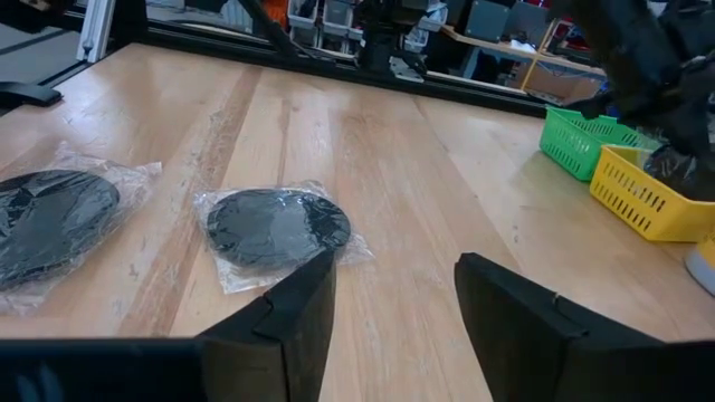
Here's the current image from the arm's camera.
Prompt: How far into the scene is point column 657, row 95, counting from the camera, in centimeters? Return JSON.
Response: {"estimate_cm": 33.4}

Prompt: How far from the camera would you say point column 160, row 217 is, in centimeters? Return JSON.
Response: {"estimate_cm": 24.4}

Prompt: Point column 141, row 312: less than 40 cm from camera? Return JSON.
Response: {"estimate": true}

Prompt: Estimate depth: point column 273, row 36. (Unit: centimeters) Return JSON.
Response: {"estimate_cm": 53.4}

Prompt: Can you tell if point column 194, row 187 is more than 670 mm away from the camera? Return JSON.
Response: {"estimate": false}

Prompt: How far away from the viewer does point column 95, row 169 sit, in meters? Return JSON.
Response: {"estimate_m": 0.244}

